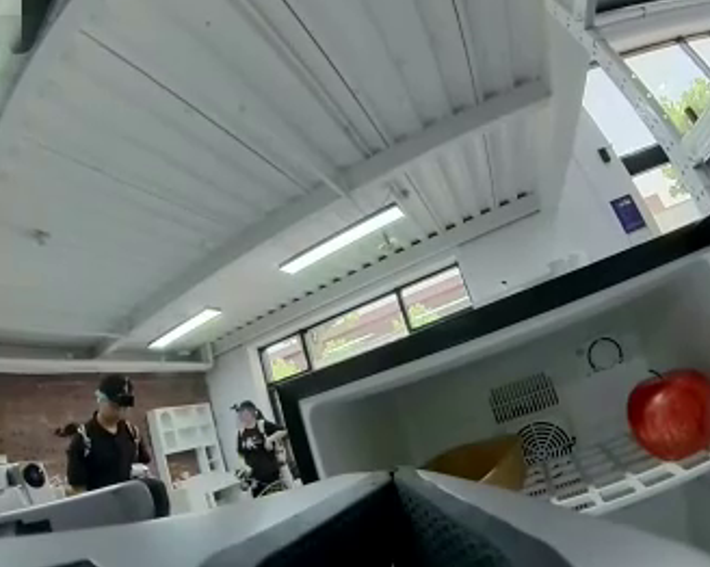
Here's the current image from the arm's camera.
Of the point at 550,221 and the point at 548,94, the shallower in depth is the point at 548,94.
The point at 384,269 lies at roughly 414 centimetres from the camera.
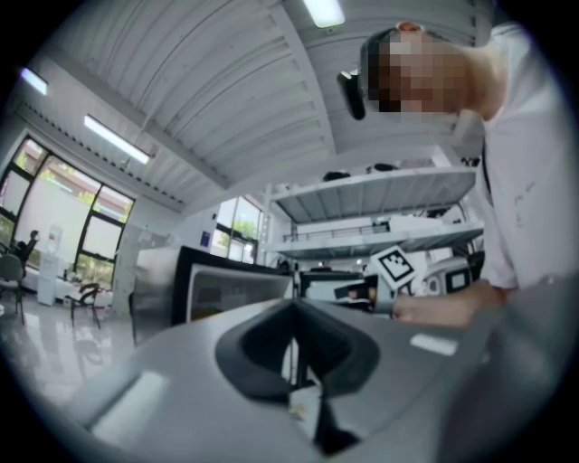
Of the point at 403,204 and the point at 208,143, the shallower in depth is the point at 403,204.
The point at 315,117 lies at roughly 129 centimetres from the camera.
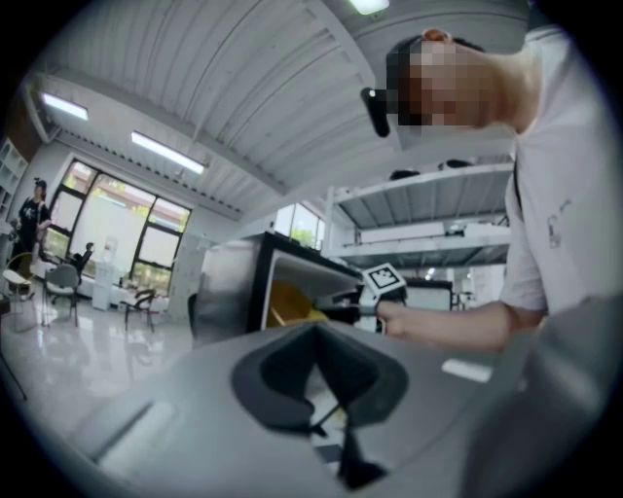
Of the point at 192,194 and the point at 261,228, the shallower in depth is the point at 192,194.
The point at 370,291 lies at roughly 26 centimetres from the camera.
